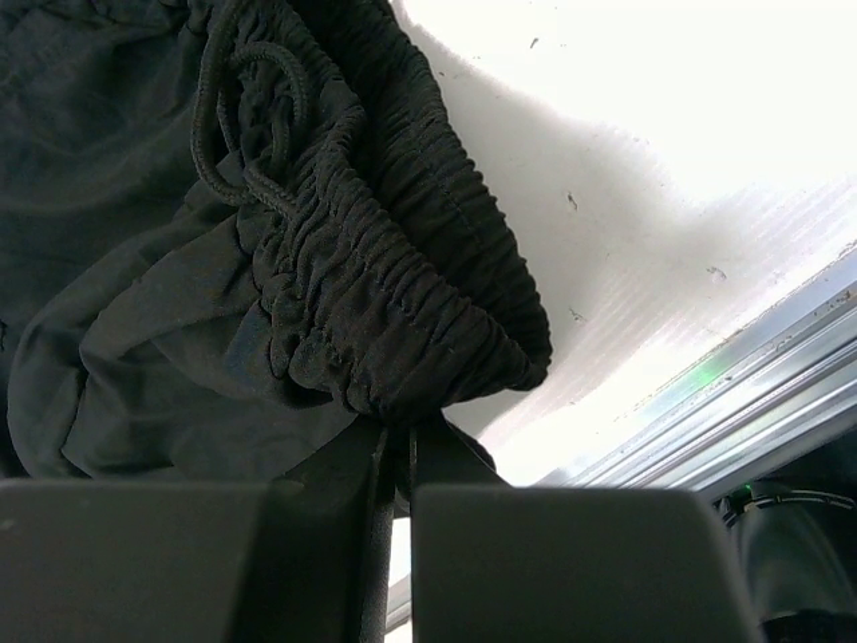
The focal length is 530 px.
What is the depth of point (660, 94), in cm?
17.3
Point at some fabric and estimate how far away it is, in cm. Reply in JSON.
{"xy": [228, 294], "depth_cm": 20.8}
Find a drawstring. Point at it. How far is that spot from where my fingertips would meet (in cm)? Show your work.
Where the fingertips would meet: pixel (406, 388), depth: about 14.9 cm
Drawstring: pixel (218, 97), depth: about 18.9 cm
Forward = object depth - fingertip depth = 18.9 - 14.9 = 4.0 cm
Right of the fingertips: about -7.0 cm
Down from the fingertips: about -10.1 cm
Total distance = sqrt(forward^2 + right^2 + down^2) = sqrt(4.0^2 + (-7.0)^2 + (-10.1)^2) = 12.9 cm
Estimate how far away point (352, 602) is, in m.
0.062
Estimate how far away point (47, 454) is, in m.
0.292
